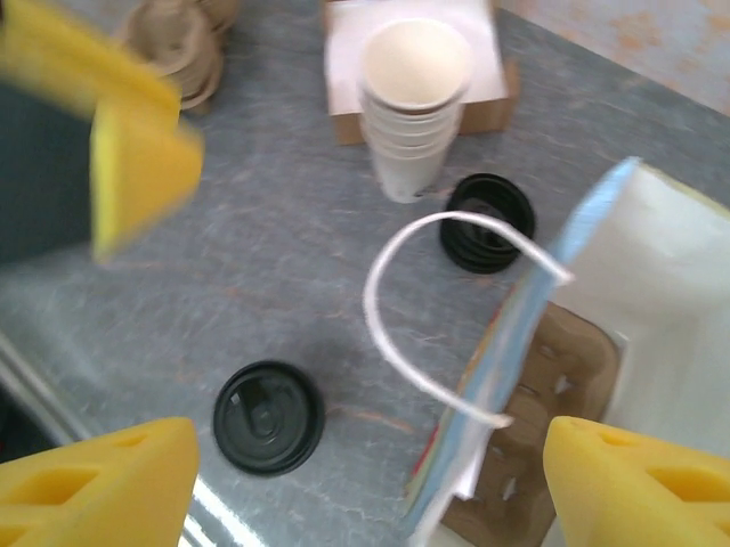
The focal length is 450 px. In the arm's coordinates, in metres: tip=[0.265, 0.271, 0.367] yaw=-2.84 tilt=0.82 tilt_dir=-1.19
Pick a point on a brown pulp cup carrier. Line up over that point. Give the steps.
Brown pulp cup carrier: pixel (572, 361)
Going straight down, the gripper lands at: (401, 437)
Offset right in the image ≈ 0.160 m
Offset up in the image ≈ 0.067 m
Image right, in the arm's axes = (cos(yaw), sin(yaw)) = (cos(-2.84), sin(-2.84)) = (-0.955, -0.297)
Image up, in the arm's axes = (-sin(yaw), cos(yaw)) = (0.297, -0.955)
Move = offset right · image right + offset up · image up = 0.160 · (-0.955, -0.297) + 0.067 · (0.297, -0.955) = (-0.133, -0.112) m
New position = tip + move = (0.265, 0.271) + (-0.133, -0.112) = (0.132, 0.159) m
Length of the move = √((-0.133)² + (-0.112)²) = 0.174 m
Lined up before moving (within 0.02 m)? 0.174 ≥ 0.02, so no
